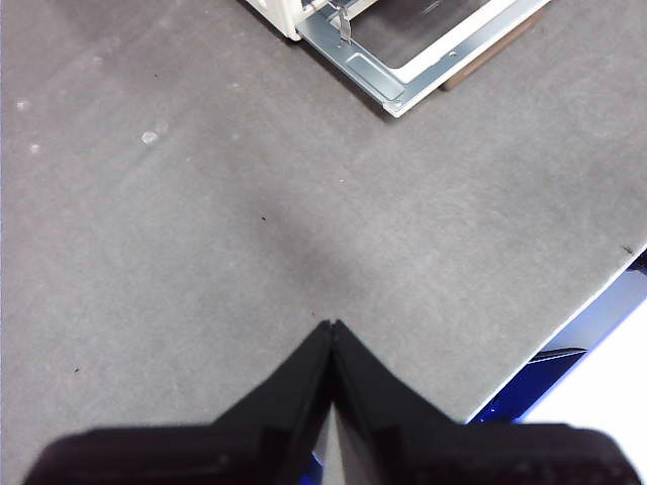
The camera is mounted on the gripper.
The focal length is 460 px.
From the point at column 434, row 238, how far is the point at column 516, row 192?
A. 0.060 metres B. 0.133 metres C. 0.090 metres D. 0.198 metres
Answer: C
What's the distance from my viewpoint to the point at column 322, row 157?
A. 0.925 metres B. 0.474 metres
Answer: B
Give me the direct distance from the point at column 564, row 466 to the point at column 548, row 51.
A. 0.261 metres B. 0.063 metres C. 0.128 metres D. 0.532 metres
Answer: D
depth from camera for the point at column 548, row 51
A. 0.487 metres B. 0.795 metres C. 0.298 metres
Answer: A
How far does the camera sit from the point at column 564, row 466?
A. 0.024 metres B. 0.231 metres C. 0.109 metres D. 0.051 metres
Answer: D
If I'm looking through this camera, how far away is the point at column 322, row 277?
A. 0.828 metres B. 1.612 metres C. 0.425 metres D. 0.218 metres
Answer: C
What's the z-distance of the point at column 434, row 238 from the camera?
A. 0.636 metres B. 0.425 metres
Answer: B
